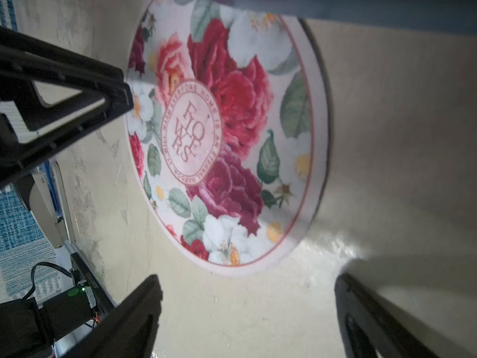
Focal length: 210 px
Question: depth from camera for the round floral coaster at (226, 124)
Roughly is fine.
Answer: 124 mm.

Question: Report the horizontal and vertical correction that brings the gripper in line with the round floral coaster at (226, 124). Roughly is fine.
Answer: Translate 14 mm to the left and 56 mm up.

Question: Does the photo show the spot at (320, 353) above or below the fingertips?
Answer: The spot at (320, 353) appears below the fingertips in the photo.

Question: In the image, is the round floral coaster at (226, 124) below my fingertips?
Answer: No.

